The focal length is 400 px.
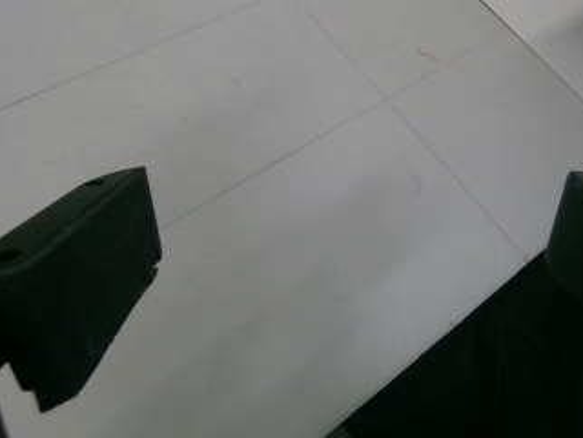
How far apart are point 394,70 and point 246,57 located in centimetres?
8.0

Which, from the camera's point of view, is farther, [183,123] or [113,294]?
[183,123]

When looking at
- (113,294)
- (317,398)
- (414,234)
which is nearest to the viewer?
(113,294)

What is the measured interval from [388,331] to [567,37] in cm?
21.5

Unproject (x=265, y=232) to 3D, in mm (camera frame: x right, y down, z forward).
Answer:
(-11, 6, 177)

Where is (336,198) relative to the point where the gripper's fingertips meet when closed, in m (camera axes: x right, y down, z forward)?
(0.007, -0.005, 0.078)

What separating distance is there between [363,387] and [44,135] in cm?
17.9

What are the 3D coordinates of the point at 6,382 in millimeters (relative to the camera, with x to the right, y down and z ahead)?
(-101, 58, 149)

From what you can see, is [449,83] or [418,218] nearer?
[418,218]

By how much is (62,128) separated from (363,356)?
0.170m

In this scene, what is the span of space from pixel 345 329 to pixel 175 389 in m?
0.069

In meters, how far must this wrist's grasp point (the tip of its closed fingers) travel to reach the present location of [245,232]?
0.079

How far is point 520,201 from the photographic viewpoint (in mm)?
187

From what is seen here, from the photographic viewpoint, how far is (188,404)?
15.1 cm

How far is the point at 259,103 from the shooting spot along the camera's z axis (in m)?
0.202

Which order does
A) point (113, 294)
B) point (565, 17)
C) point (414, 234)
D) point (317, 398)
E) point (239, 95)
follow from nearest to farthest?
point (113, 294)
point (317, 398)
point (414, 234)
point (239, 95)
point (565, 17)

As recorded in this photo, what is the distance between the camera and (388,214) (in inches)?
7.18

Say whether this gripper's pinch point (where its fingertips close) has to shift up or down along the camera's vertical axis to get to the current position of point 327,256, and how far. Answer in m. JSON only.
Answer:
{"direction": "down", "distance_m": 0.021}

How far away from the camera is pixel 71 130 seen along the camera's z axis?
7.56 inches

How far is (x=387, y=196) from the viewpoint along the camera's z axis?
0.186 m

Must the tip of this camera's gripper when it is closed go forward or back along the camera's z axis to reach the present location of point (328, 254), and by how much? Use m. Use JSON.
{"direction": "forward", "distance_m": 0.067}

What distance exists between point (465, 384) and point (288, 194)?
113mm

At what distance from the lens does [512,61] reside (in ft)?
0.720

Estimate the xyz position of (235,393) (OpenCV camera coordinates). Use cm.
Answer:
(-2.1, 6.7, 15.3)

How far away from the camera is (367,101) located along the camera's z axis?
20.5cm

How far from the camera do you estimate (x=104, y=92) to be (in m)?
0.201

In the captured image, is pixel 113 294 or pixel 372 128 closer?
pixel 113 294
